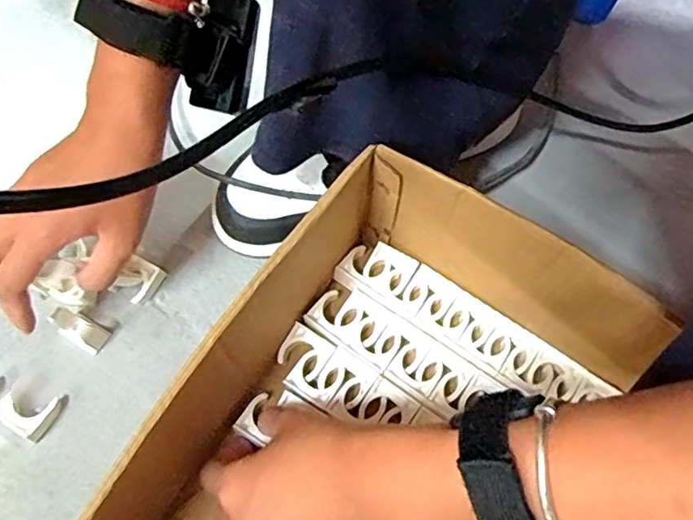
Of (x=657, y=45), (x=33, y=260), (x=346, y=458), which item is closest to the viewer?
(x=346, y=458)

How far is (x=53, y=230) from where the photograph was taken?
0.33m

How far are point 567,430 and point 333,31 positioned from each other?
0.611 feet

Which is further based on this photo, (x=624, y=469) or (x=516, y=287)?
(x=516, y=287)

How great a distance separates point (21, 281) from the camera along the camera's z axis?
0.34 meters

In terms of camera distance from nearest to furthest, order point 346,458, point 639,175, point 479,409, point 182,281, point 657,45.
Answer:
point 479,409, point 346,458, point 182,281, point 639,175, point 657,45

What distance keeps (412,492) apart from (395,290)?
18.7cm

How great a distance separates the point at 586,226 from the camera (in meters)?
0.46

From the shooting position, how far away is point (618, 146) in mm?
485

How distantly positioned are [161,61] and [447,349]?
0.25 m

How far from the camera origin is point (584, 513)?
0.20 metres

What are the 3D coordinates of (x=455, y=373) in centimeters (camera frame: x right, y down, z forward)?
(7.2, 7.4, 38.7)

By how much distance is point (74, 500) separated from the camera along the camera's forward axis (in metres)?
0.36

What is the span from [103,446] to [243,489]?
14.2 centimetres

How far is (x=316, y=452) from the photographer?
27.5 cm

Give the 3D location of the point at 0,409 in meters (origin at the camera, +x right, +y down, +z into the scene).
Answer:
(-0.224, 0.097, 0.379)

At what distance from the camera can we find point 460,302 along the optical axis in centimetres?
40.5

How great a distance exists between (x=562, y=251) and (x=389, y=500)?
0.522ft

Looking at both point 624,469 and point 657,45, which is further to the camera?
point 657,45

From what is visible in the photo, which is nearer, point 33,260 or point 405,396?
point 33,260

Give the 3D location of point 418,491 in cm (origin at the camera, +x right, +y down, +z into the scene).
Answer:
(2.9, 9.2, 23.4)

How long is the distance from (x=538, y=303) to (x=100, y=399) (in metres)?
0.30

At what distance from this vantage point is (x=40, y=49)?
0.52 meters
